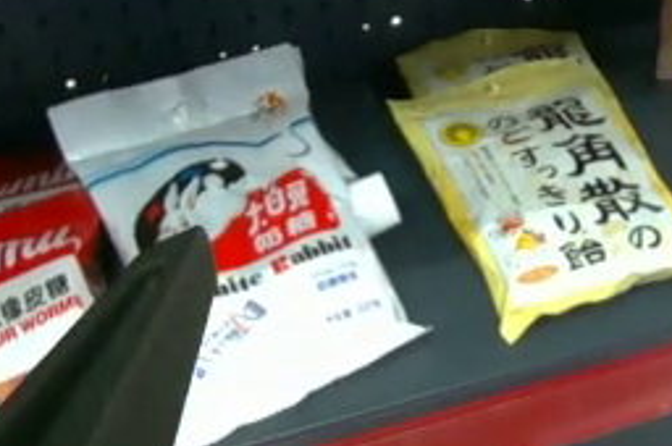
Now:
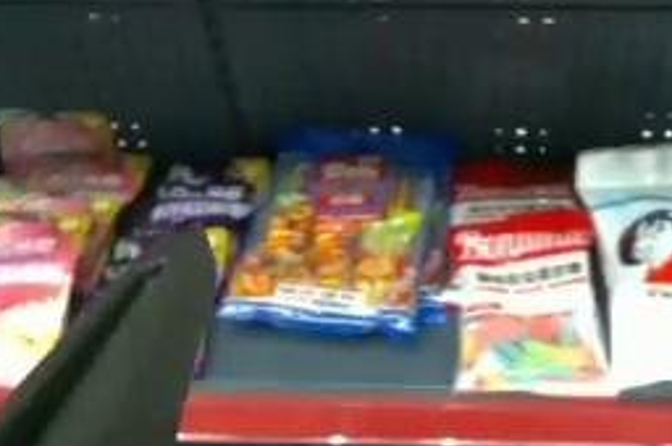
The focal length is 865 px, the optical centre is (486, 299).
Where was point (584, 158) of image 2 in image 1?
[64, 113]
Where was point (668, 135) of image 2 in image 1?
[219, 59]
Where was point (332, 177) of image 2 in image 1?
out of view
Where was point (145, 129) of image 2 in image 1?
out of view
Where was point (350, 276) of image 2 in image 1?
out of view
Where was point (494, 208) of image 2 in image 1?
out of view
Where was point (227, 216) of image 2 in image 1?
out of view
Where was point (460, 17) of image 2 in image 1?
out of view
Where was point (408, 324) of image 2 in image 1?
out of view
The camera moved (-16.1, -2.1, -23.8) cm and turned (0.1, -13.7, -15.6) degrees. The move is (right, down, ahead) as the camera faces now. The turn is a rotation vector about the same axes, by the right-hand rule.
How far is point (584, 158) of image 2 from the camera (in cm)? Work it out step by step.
Same point in image 1: (64, 113)
Lens distortion: small
Without the rotation = (64, 113) rotated by (-0.1, 13.7, 15.6) degrees = (354, 56)
Shift in x = 354 - 584 = -230 px
Pixels from centre = 354 - 486 = -132 px
Depth = (focal length · move right - pixels from centre · move ahead) / shift = (865 · (-16.1) - (-132) · (-23.8)) / (-230) = (-13926.5 - 3141.6) / (-230) = -17068.1 / (-230) = 74.2 cm
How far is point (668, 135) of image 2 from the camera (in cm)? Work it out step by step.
Same point in image 1: (219, 59)
Lens distortion: small
Without the rotation = (219, 59) rotated by (-0.1, 13.7, 15.6) degrees = (502, 35)
Shift in x = 502 - 668 = -166 px
Pixels from centre = 502 - 486 = 16 px
Depth = (focal length · move right - pixels from centre · move ahead) / shift = (865 · (-16.1) - 16 · (-23.8)) / (-166) = (-13926.5 - (-380.8)) / (-166) = -13545.7 / (-166) = 81.6 cm
